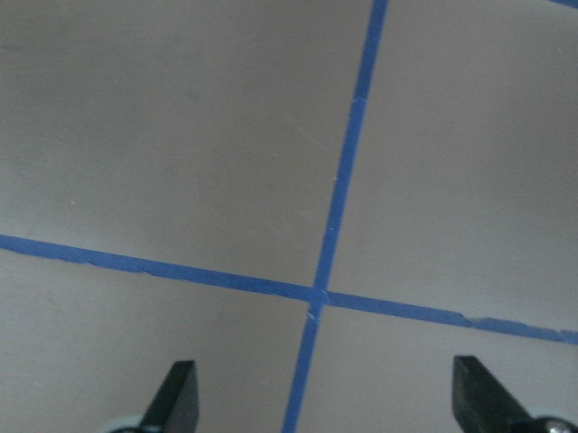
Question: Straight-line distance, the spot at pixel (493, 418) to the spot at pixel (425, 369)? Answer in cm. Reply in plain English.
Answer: Just about 19.6 cm.

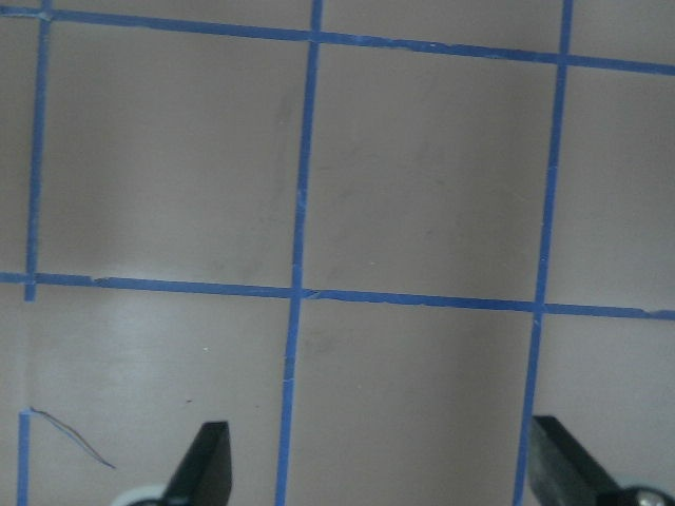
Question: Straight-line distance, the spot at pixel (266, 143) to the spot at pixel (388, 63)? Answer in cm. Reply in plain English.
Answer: Just about 13.5 cm.

